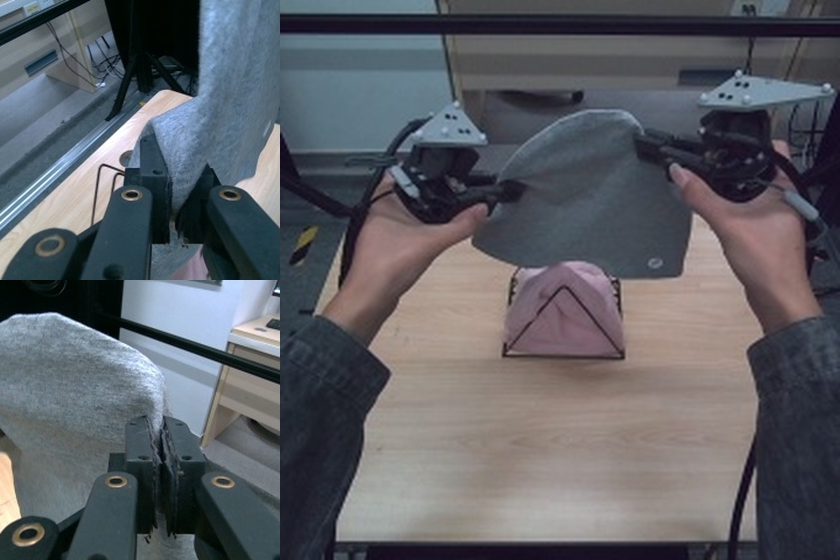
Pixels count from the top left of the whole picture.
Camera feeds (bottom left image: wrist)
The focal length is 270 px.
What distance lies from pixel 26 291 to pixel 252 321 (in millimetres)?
1181

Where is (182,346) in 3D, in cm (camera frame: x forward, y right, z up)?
(114.0, 17.6, 31.3)

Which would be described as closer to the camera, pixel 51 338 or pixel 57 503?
pixel 51 338

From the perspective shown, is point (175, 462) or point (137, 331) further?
point (137, 331)

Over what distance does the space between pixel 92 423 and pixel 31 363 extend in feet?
0.148

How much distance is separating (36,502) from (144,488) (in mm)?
137

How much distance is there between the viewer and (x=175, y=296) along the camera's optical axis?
1.408m

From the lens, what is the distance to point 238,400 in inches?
56.26

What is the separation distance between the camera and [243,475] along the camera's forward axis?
1.500 m

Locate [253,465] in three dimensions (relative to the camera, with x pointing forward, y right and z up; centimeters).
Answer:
(157.8, 65.9, -26.6)

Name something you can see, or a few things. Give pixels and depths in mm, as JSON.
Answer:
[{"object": "fabric", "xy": [56, 391], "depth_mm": 135}]

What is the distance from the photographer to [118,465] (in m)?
0.088

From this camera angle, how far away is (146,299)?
1.526 m

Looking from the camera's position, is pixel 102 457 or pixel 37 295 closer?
pixel 102 457

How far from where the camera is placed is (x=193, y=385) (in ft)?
5.060

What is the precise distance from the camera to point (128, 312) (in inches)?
64.43

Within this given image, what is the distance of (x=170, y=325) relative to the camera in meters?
1.486

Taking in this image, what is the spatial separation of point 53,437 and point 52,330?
0.058 metres
